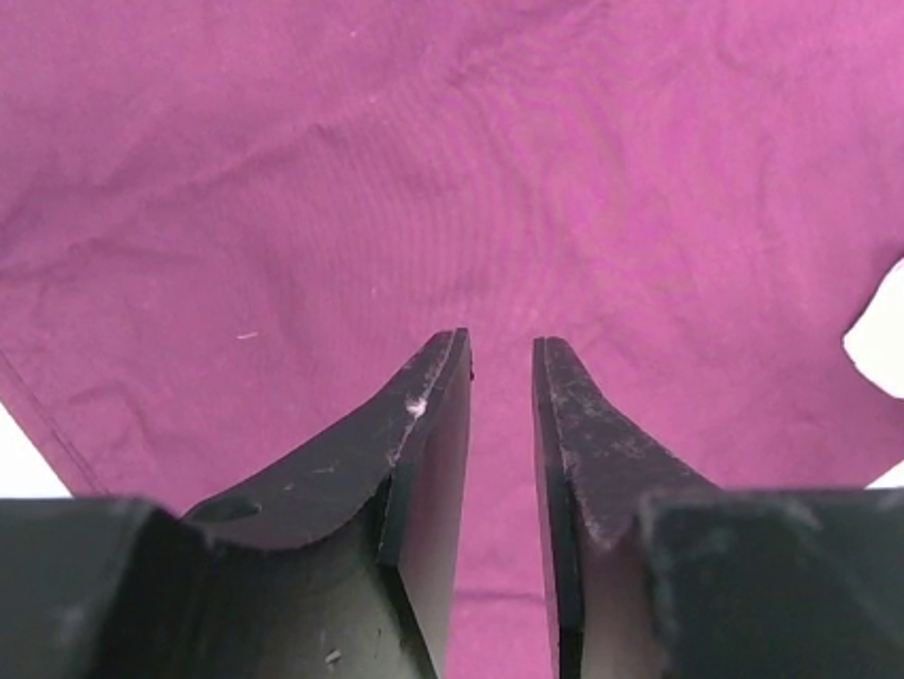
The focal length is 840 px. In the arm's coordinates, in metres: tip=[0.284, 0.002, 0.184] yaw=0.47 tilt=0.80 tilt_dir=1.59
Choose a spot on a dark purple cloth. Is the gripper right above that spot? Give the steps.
Dark purple cloth: at (277, 58)
Spot straight below the gripper: (320, 220)
Offset right in the image ≈ -0.012 m
Offset up in the image ≈ 0.058 m
Image right, in the arm's axes = (cos(yaw), sin(yaw)) = (cos(0.47), sin(0.47)) = (0.892, 0.453)
Image up, in the arm's axes = (-sin(yaw), cos(yaw)) = (-0.453, 0.892)
Move = offset right × image right + offset up × image up = -0.012 × (0.892, 0.453) + 0.058 × (-0.453, 0.892) = (-0.037, 0.046) m
Goal = tip + move = (0.284, 0.002) + (-0.037, 0.046) = (0.247, 0.048) m
Length of the move = √((-0.037)² + 0.046²) = 0.059 m
Lined up (within 0.02 m)? 0.059 ≥ 0.02, so no
